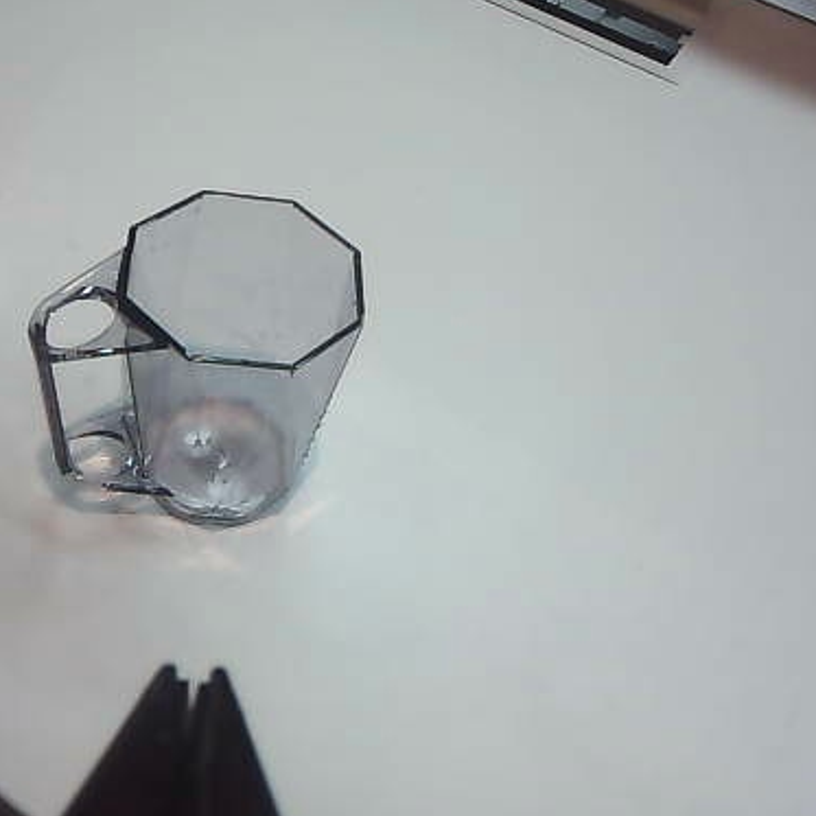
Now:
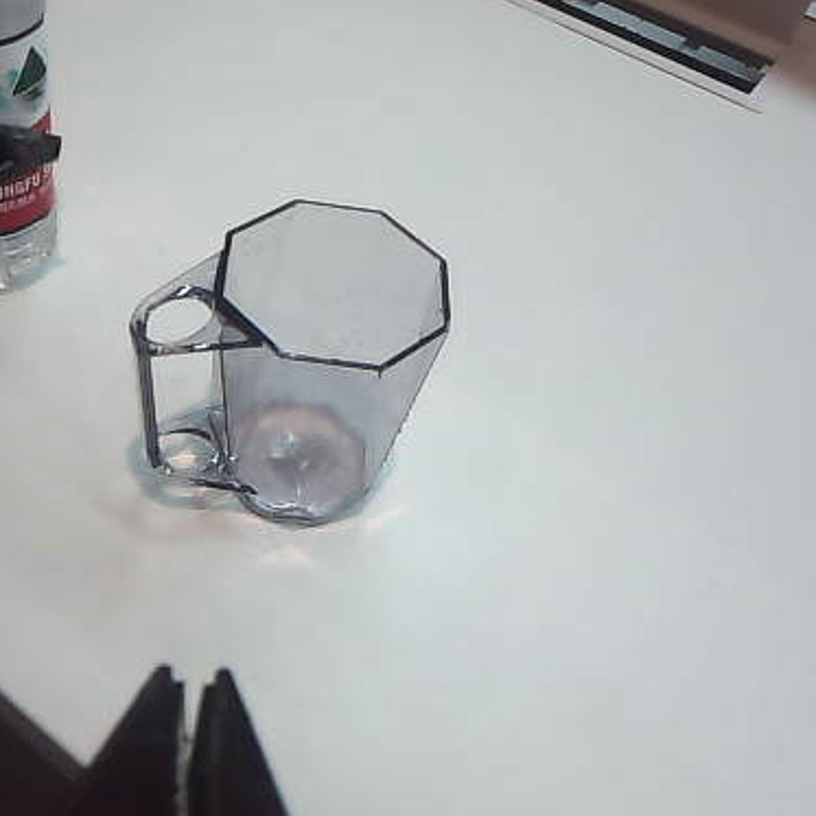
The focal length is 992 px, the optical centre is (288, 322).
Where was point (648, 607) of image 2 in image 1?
[573, 591]
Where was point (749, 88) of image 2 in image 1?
[667, 60]
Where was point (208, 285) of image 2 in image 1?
[111, 285]
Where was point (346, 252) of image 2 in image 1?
[257, 244]
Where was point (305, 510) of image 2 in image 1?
[225, 510]
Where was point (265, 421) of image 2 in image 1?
[180, 419]
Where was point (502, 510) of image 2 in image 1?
[426, 500]
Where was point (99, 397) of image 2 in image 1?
[7, 400]
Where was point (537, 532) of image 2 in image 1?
[461, 521]
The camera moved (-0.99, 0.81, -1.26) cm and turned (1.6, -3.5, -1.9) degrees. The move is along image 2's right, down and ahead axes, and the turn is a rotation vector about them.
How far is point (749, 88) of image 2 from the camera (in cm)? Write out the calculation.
In image 1: (667, 60)
Lens distortion: small
Without the rotation = (667, 60) rotated by (-1.6, 3.5, 1.9) degrees = (744, 97)
Disparity in y = 97 - 88 = 9 px, too small to triangulate
Depth by eye ~ 66.0 cm
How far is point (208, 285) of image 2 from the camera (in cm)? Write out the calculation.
In image 1: (111, 285)
Lens distortion: small
Without the rotation = (111, 285) rotated by (-1.6, 3.5, 1.9) degrees = (174, 308)
Disparity in x = 174 - 208 = -34 px
Pixels from centre = 174 - 288 = -114 px
Depth = (focal length * move right - pixels from centre * move ahead) / disparity = (992 * (-0.99) - (-114) * (-1.26)) / (-34) = (-982.08 - 143.64) / (-34) = -1125.72 / (-34) = 33.1 cm
